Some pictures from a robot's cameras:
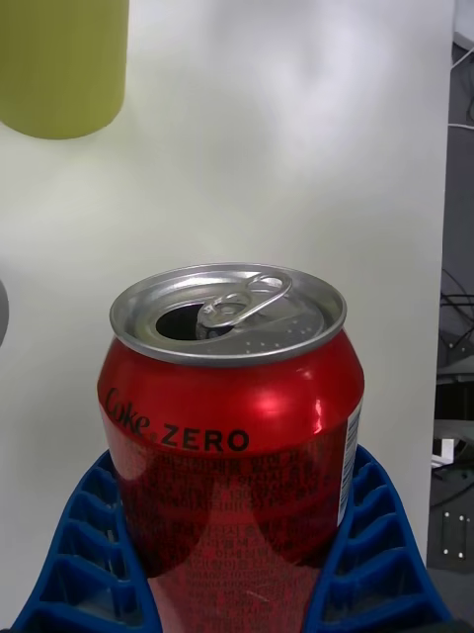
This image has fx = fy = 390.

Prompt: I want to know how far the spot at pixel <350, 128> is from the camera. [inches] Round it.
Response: 21 inches.

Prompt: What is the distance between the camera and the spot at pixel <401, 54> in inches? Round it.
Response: 24 inches.

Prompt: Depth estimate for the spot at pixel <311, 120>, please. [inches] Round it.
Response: 21 inches.

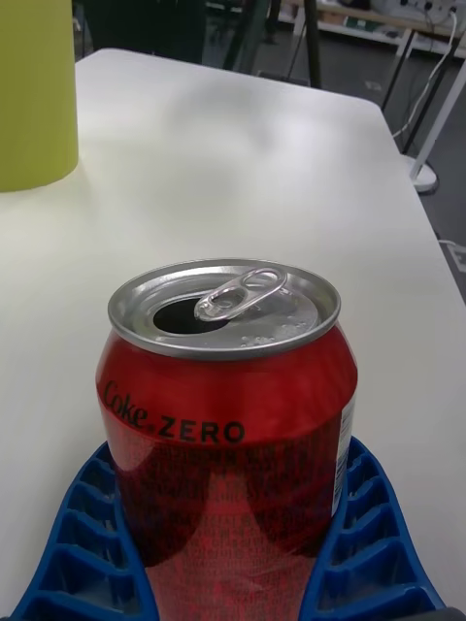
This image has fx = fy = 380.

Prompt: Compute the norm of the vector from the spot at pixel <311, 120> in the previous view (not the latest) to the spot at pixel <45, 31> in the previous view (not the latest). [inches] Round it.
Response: 13 inches.

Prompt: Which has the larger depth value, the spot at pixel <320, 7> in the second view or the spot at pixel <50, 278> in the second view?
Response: The spot at pixel <320, 7> in the second view.

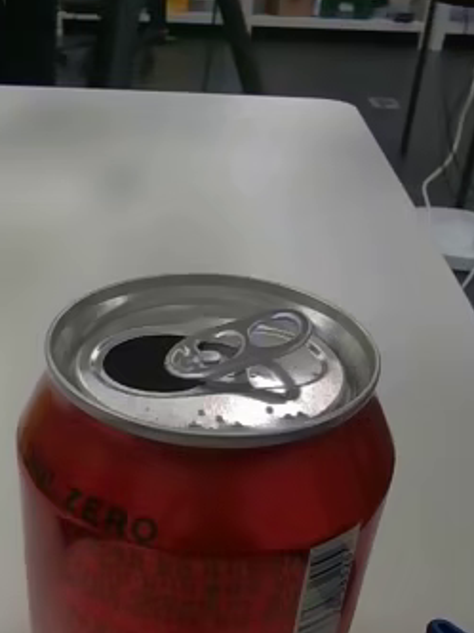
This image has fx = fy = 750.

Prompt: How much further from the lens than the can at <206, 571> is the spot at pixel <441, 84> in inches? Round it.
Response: 185 inches.

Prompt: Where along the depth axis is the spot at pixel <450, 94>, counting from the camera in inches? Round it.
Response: 181 inches.

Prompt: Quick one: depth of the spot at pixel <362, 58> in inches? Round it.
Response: 220 inches.

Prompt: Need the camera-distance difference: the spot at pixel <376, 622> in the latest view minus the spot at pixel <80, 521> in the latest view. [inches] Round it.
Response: 5 inches.

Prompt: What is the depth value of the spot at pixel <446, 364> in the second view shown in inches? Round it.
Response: 12 inches.

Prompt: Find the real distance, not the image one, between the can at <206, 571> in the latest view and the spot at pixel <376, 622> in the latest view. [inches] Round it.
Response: 6 inches.

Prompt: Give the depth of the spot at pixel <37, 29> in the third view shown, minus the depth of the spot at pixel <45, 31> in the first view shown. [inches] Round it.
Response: 48 inches.

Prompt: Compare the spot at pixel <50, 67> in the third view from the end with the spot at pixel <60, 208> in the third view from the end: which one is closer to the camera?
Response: The spot at pixel <50, 67> in the third view from the end.

